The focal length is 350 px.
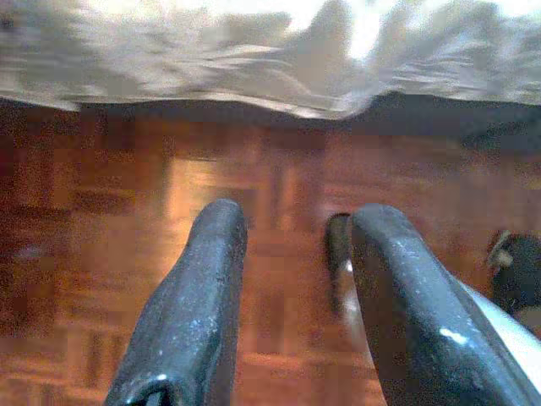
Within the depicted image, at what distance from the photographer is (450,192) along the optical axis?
65.3 cm

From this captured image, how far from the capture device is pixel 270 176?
2.164 ft

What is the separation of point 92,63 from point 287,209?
41.5 centimetres

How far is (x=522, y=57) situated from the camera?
305 mm

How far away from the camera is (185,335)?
0.054 m

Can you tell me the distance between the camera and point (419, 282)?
0.063 m

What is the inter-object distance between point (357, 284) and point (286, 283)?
0.594m

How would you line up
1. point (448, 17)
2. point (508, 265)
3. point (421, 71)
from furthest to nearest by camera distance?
point (508, 265) → point (421, 71) → point (448, 17)

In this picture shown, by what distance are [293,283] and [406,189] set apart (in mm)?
283

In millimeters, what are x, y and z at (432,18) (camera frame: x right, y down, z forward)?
(126, -146, 267)

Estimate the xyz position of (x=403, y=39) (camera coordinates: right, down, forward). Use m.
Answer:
(0.110, -0.138, 0.285)

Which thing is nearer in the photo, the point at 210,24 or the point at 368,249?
the point at 368,249

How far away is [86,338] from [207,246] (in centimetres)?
81.6

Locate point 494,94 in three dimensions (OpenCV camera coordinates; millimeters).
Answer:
(239, -118, 365)

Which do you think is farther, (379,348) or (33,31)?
(33,31)

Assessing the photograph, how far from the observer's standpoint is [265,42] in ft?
0.941

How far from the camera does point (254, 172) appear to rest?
2.168 ft

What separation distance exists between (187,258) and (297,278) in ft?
2.039

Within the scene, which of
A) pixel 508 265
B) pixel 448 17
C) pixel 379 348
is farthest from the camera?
pixel 508 265

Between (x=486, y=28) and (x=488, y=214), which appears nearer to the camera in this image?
(x=486, y=28)

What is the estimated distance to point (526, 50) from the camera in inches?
11.65

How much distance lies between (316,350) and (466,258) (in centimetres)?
34.4

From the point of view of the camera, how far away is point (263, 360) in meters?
0.689
